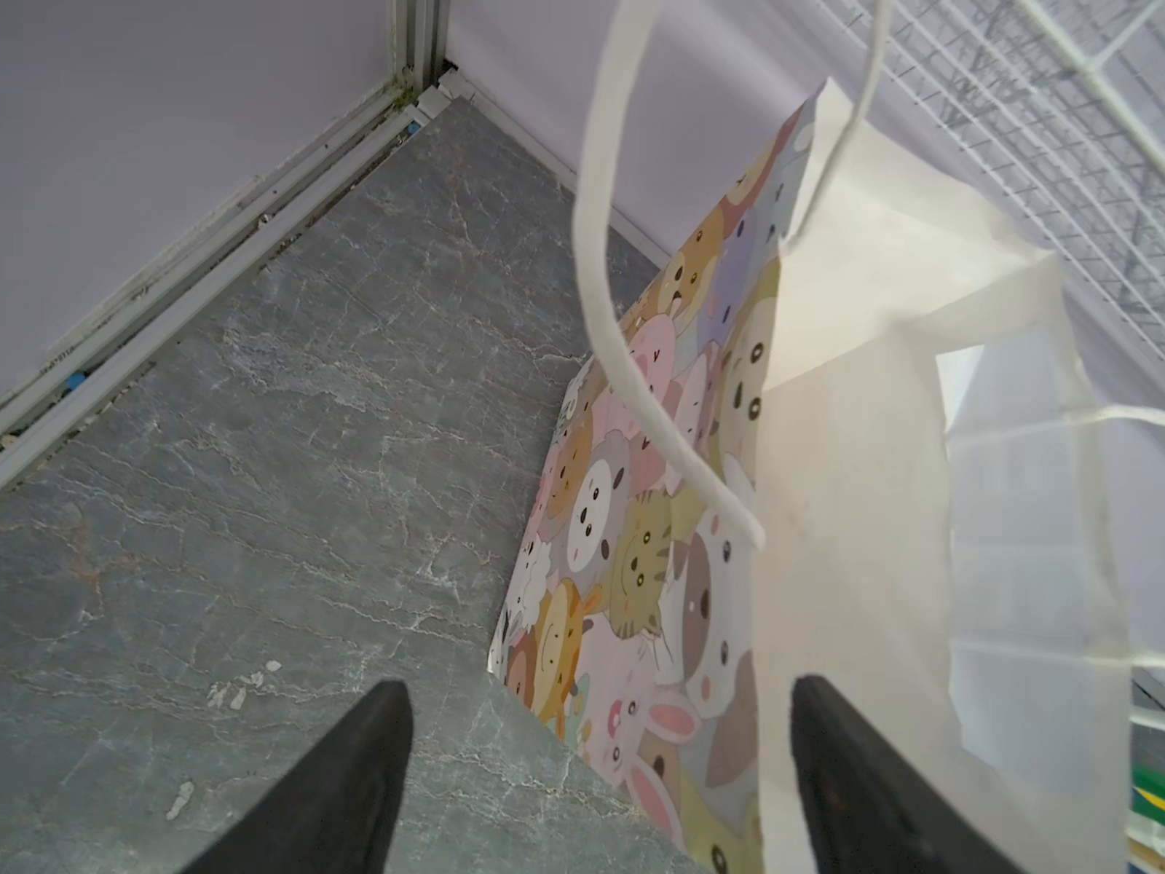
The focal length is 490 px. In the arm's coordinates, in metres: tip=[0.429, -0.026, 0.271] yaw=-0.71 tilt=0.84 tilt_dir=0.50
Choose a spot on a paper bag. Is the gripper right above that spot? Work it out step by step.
Paper bag: at (860, 530)
Spot straight below the gripper: (442, 632)
Error right in the image ≈ 0.172 m
Error up in the image ≈ 0.047 m
Image right, in the arm's axes = (cos(yaw), sin(yaw)) = (cos(-0.71), sin(-0.71)) = (0.758, -0.652)
Image up, in the arm's axes = (-sin(yaw), cos(yaw)) = (0.652, 0.758)
Move = error right × image right + error up × image up = 0.172 × (0.758, -0.652) + 0.047 × (0.652, 0.758) = (0.161, -0.077) m
New position = tip + move = (0.429, -0.026) + (0.161, -0.077) = (0.590, -0.103) m
Distance to move = √(0.161² + (-0.077)²) = 0.178 m
Lined up (within 0.02 m)? 0.178 ≥ 0.02, so no
